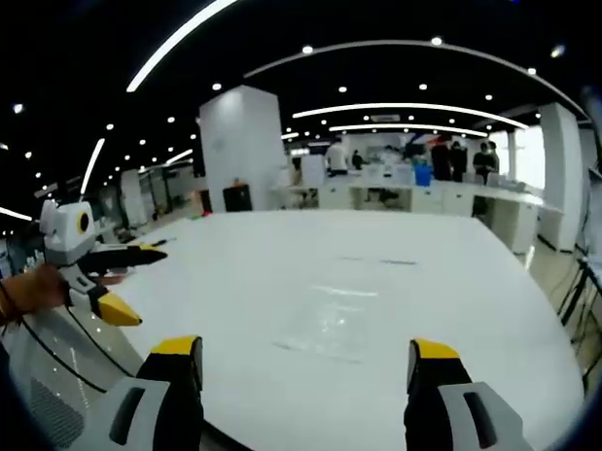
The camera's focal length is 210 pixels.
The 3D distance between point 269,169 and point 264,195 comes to 42cm.
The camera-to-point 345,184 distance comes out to 247cm.
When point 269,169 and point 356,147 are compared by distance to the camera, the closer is point 269,169.
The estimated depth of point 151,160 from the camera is 408cm.
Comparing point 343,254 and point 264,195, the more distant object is point 264,195.
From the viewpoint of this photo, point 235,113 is 246cm away.
